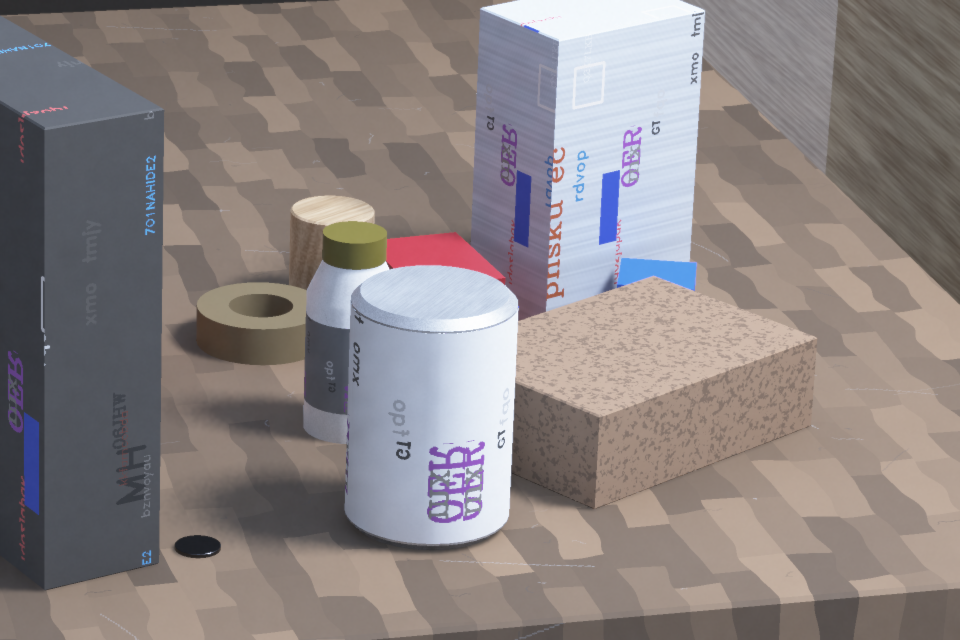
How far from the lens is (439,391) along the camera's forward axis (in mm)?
1796

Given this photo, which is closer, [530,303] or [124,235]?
[124,235]

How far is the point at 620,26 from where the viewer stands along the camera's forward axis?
6.657ft

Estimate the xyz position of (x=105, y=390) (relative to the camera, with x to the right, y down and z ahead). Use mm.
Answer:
(-159, 30, 1757)

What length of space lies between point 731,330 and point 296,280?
24.7 centimetres

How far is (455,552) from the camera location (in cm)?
182.8

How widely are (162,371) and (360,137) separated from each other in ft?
1.213

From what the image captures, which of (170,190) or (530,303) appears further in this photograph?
(170,190)

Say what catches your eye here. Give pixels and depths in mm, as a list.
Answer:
- box (651, 389): 1890 mm
- can (430, 406): 1799 mm

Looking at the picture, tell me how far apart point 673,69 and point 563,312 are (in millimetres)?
158

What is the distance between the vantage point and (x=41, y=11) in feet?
8.327

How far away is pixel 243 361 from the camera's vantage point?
6.634 ft

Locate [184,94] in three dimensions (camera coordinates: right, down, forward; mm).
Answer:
(-172, -131, 2404)

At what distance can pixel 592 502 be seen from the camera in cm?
187.6

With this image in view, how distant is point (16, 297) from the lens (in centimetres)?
174.6

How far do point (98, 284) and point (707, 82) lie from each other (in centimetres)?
79.4

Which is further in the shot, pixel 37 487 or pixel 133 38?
pixel 133 38

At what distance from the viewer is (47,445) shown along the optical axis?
175.0cm
